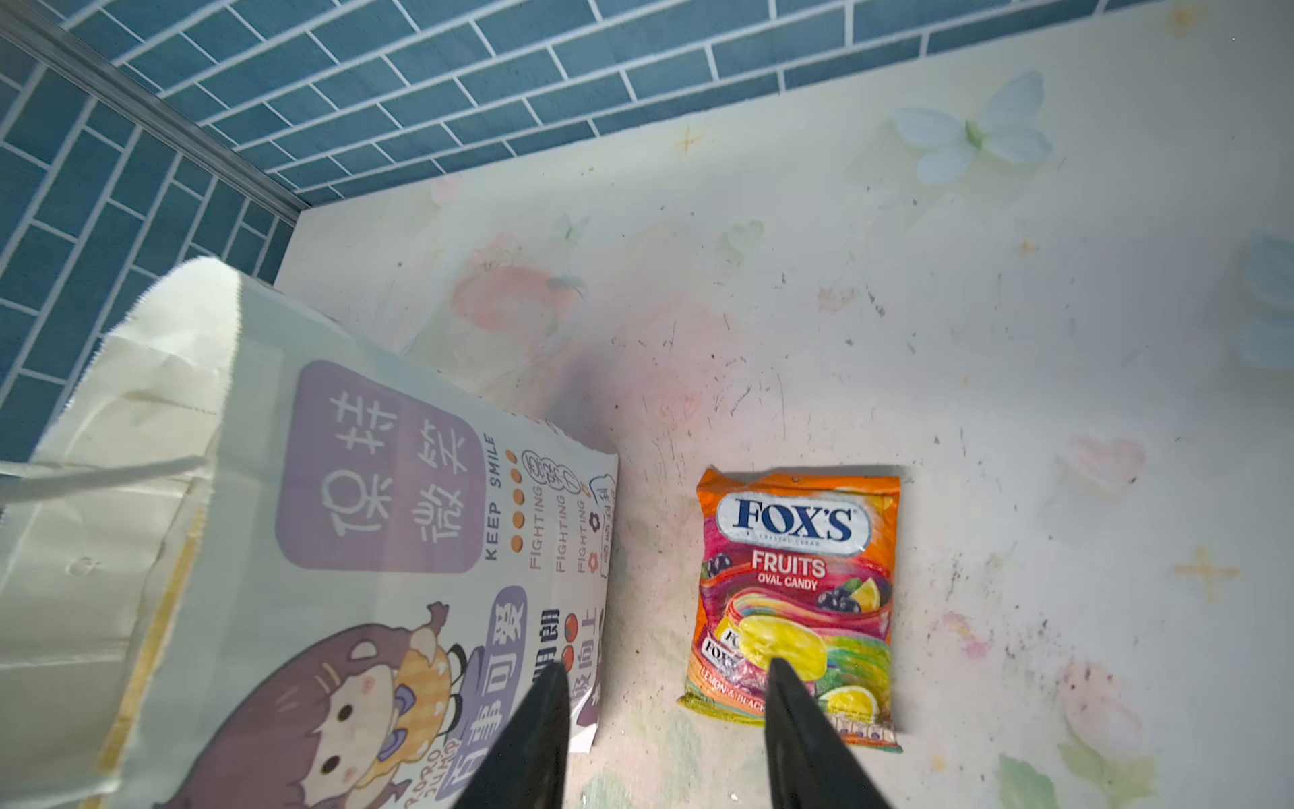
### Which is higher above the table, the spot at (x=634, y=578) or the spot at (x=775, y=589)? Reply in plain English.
The spot at (x=775, y=589) is higher.

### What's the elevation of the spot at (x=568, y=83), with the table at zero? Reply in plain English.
It's 1.9 inches up.

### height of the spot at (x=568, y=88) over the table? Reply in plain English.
It's 1.7 inches up.

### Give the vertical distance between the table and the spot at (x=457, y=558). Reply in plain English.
Its height is 7.2 inches.

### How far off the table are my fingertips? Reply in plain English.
The drop is 9.8 inches.

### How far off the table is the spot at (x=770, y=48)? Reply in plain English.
It's 1.1 inches up.

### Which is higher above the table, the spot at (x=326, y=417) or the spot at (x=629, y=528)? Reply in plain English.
It's the spot at (x=326, y=417).

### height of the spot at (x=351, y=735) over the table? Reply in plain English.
It's 8.5 inches up.

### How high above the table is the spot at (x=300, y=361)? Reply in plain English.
It's 10.1 inches up.

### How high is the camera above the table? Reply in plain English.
The camera is at 13.7 inches.

